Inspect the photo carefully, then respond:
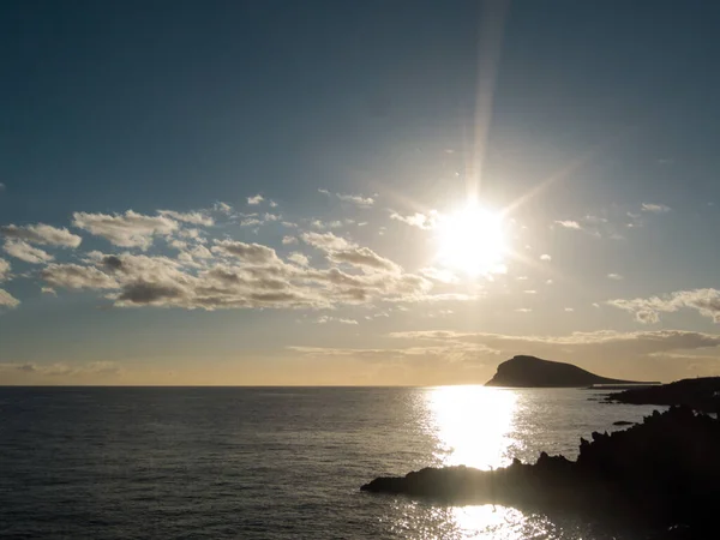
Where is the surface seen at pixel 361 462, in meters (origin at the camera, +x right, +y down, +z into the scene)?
(0.23, 24.95, 74.81)

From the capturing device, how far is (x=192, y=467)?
229 ft

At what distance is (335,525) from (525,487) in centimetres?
2038

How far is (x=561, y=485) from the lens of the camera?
178ft

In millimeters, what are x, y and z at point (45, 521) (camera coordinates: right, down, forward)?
(-24507, 19559, 44938)

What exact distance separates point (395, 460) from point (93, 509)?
40547 millimetres

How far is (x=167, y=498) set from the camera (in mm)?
53375

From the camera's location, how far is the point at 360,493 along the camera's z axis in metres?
55.8

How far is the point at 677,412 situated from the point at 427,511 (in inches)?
1146

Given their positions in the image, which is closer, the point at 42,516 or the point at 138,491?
the point at 42,516

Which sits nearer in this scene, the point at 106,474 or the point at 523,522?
the point at 523,522

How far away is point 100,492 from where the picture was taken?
181 feet

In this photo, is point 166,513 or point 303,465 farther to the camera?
point 303,465

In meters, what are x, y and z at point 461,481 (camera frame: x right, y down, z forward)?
(9.95, 20.78, 56.66)

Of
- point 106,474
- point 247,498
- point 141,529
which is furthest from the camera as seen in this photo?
point 106,474

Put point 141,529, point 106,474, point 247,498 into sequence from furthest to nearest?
point 106,474 > point 247,498 > point 141,529

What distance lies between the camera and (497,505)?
51312mm

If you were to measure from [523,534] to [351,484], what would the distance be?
22.1 meters

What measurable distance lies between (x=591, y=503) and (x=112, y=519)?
1579 inches

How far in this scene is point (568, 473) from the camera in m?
55.8

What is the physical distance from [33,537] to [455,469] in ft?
123

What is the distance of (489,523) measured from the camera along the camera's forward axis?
151 feet

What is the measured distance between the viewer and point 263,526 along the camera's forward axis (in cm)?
4500
